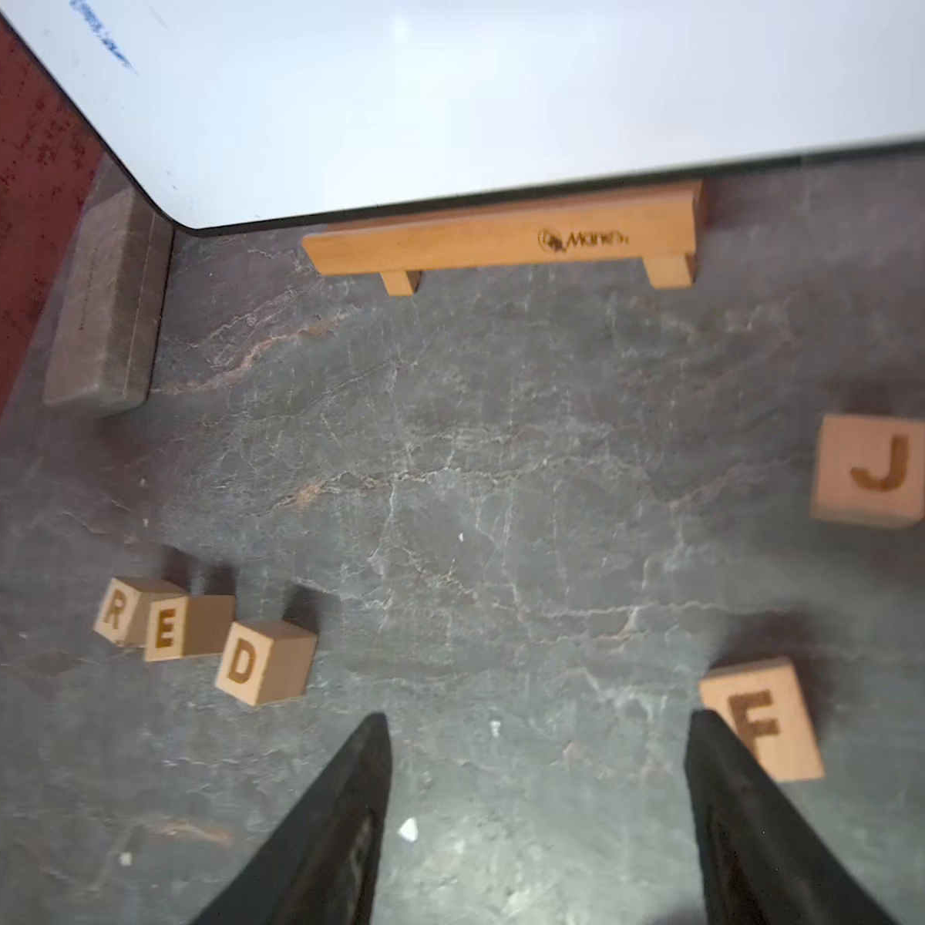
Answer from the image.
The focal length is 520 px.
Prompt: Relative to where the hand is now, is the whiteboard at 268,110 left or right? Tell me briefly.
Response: Going by the photo, left.

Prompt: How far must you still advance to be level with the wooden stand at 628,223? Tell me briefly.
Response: About 0.144 m, forward only.

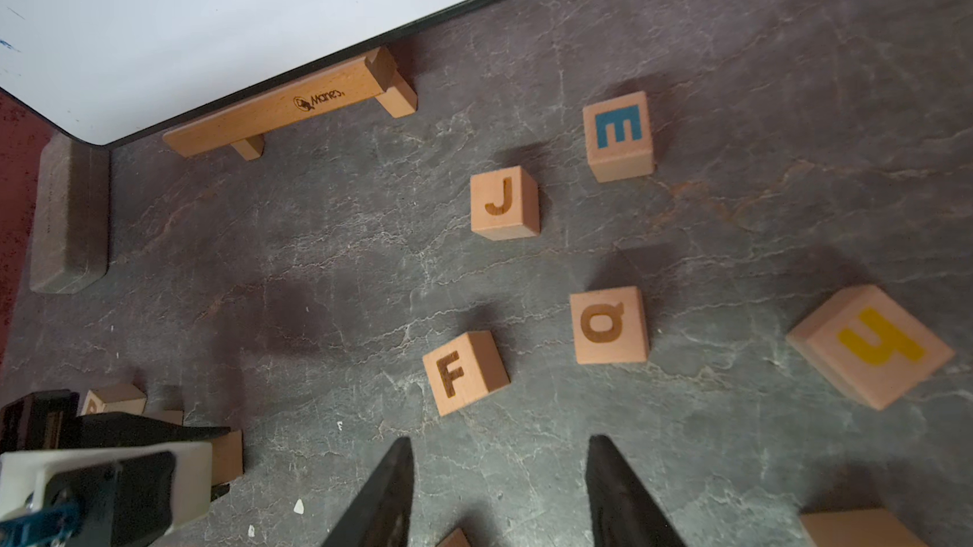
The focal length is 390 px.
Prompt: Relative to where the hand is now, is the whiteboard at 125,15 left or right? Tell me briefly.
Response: Going by the photo, left.

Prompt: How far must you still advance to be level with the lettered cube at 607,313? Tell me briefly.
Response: About 0.076 m, forward only.

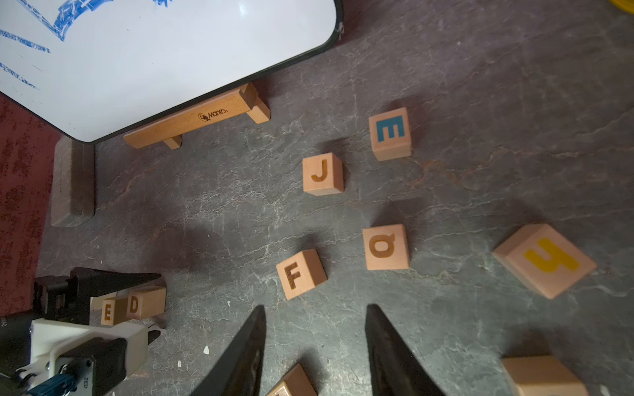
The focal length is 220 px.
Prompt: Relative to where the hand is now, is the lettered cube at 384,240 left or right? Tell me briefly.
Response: Going by the photo, right.

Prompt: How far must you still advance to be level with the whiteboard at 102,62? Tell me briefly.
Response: About 0.189 m, forward only.

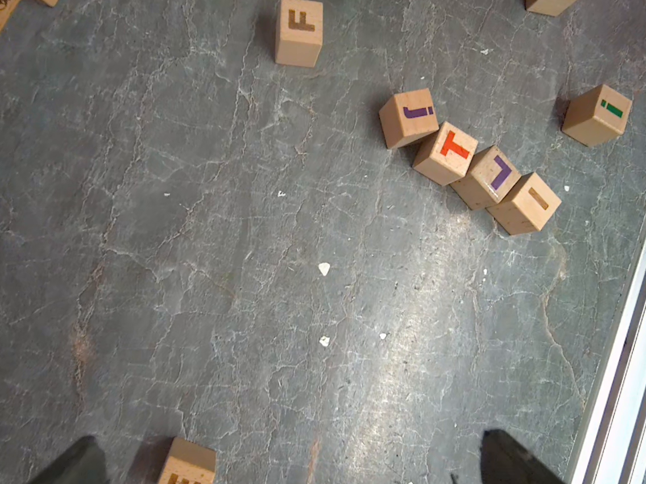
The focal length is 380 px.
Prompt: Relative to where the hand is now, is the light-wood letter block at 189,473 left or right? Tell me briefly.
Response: Going by the photo, left.

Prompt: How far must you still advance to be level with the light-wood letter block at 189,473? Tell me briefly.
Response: About 0.078 m, forward only.

